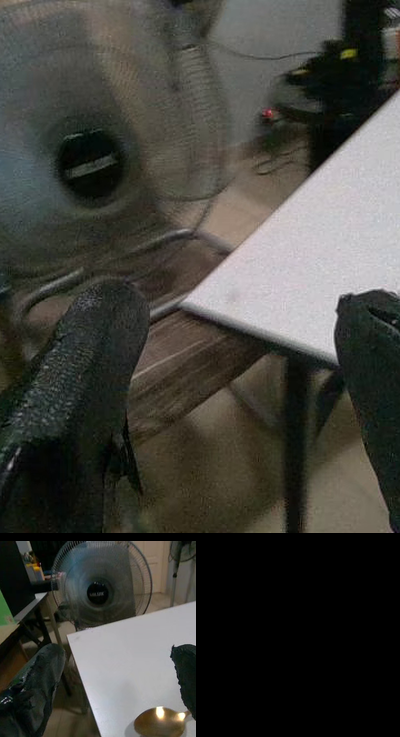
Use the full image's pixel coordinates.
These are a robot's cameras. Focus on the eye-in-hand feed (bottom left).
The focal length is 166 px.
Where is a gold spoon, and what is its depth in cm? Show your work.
Location: (160, 720)
Edge pixels: (134, 721), (184, 721)
Apparent size = 184 - 134 = 50 px
Physical size ≈ 5.9 cm
Depth = focal length * physical size / apparent size = 166 * 5.9 / 50 = 19.6 cm
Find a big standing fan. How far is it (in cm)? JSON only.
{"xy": [101, 584], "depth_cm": 70.1}
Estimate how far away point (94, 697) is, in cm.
25.2
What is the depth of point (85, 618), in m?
0.825
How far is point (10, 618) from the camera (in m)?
0.536
